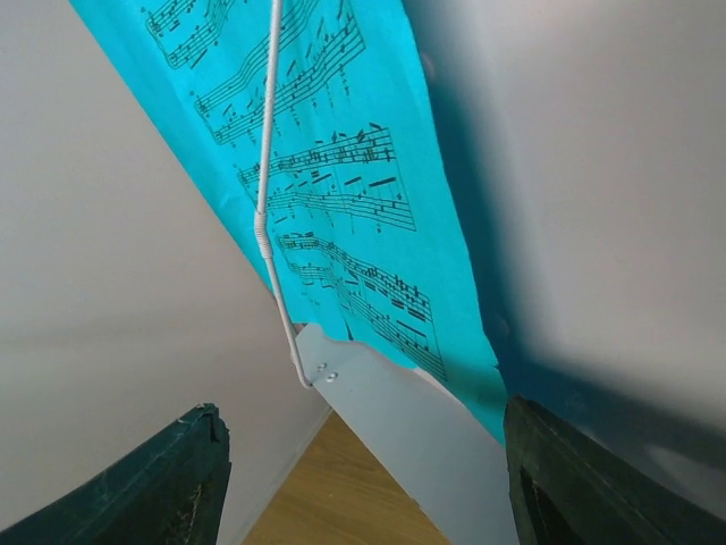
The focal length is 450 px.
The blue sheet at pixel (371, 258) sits 0.059 m from the gripper's fingertips.
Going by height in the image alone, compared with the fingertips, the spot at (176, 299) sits higher.
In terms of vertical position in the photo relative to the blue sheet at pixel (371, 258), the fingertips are further down.
